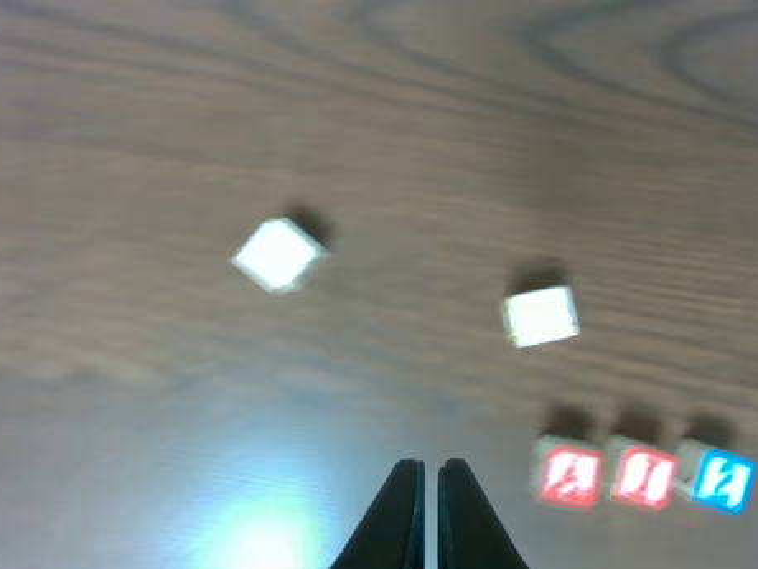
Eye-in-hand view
Is the width of the red-and-white block at [645, 464] greater than 6.6cm? Return JSON.
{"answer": false}
Horizontally speaking, does the red-and-white block at [645, 464] need to move left or right to be in the middle of the image? Return JSON.
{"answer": "left"}
